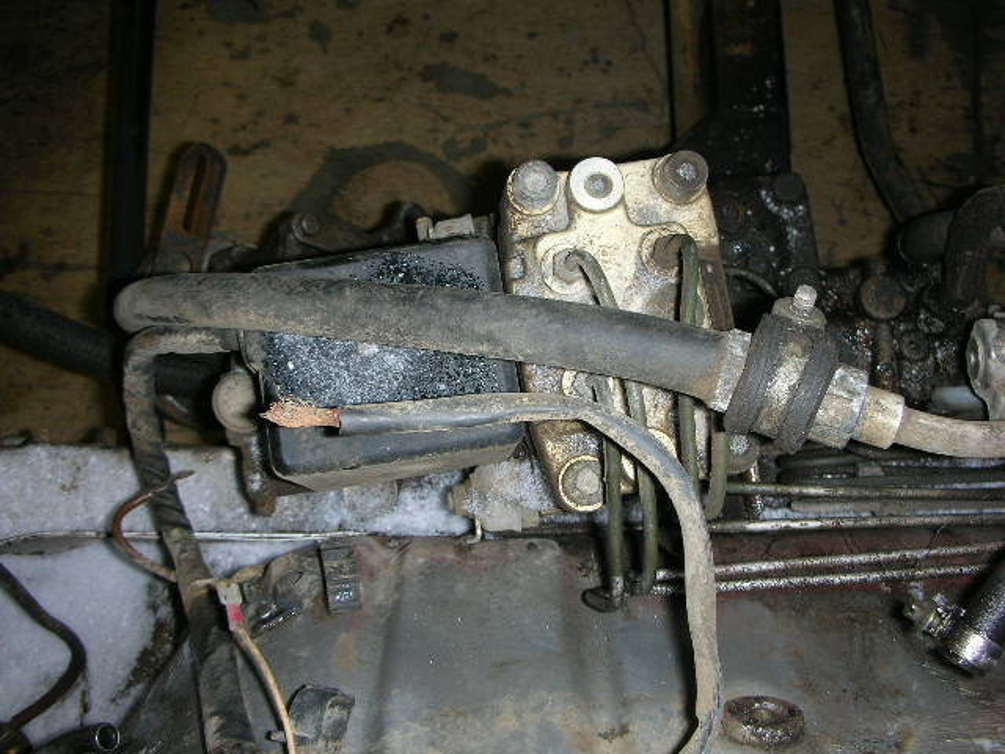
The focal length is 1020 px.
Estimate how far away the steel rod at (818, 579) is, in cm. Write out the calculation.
Edges: (652, 590), (980, 570)
Actual span: about 15.5 cm
Span in the image = sqrt((980 - 652)^2 + (590 - 570)^2) = 329 px
Distance from the camera = focal length * actual span / span in the image = 1020 * 15.5 / 329 = 48.1 cm
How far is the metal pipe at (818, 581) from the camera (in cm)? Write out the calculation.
Edges: (652, 590), (980, 570)
Actual span: about 15.5 cm
Span in the image = sqrt((980 - 652)^2 + (590 - 570)^2) = 329 px
Distance from the camera = focal length * actual span / span in the image = 1020 * 15.5 / 329 = 48.1 cm
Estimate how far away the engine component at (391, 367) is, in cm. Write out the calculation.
Edges: (262, 403), (513, 364)
Actual span: about 10.3 cm
Span in the image = sqrt((513 - 262)^2 + (403 - 364)^2) = 254 px
Distance from the camera = focal length * actual span / span in the image = 1020 * 10.3 / 254 = 41.4 cm
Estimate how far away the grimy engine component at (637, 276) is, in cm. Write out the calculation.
Edges: (541, 161), (597, 510)
Actual span: about 14.2 cm
Span in the image = sqrt((597 - 541)^2 + (510 - 161)^2) = 353 px
Distance from the camera = focal length * actual span / span in the image = 1020 * 14.2 / 353 = 41.0 cm
